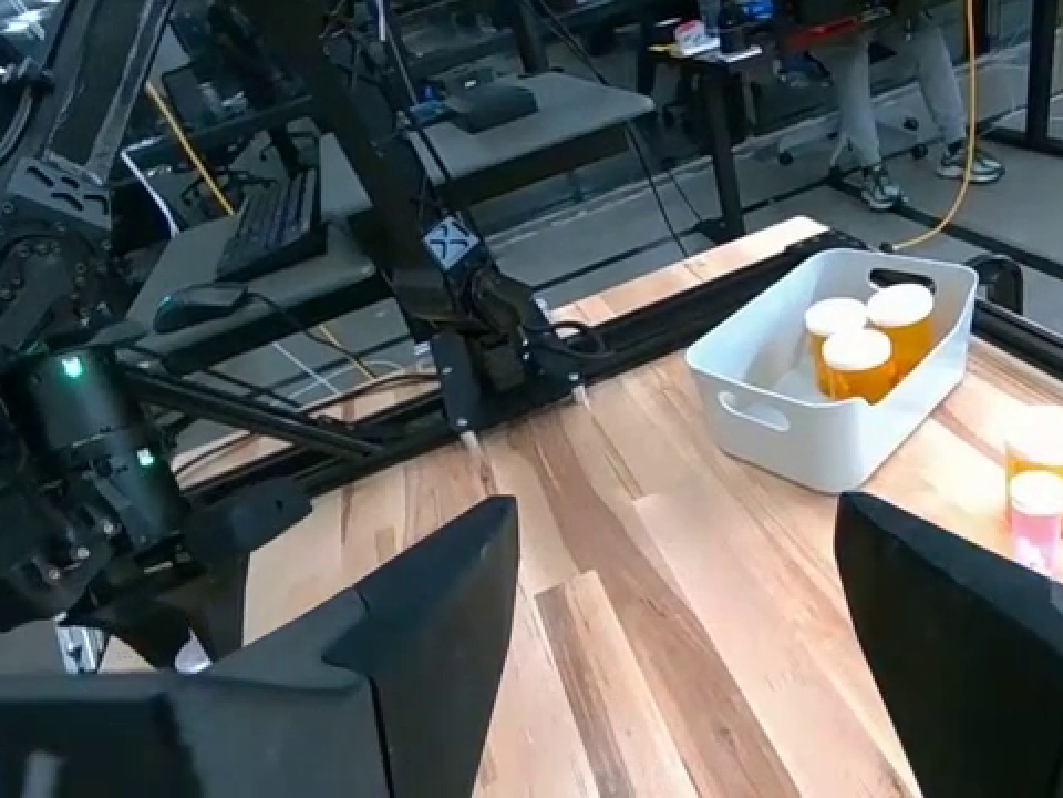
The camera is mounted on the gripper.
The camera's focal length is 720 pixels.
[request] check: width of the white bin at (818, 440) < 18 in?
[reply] Yep
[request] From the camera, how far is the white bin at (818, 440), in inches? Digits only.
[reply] 18
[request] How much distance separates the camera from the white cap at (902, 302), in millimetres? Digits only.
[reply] 524
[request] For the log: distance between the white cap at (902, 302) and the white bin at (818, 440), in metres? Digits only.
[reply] 0.14
